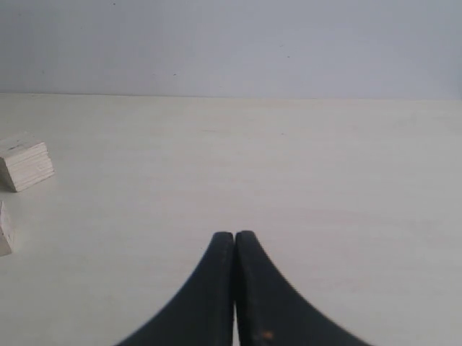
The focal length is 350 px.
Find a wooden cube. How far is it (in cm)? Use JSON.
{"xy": [25, 161], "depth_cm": 42.7}
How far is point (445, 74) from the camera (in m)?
0.64
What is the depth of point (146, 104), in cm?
65.0
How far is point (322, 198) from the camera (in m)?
0.43
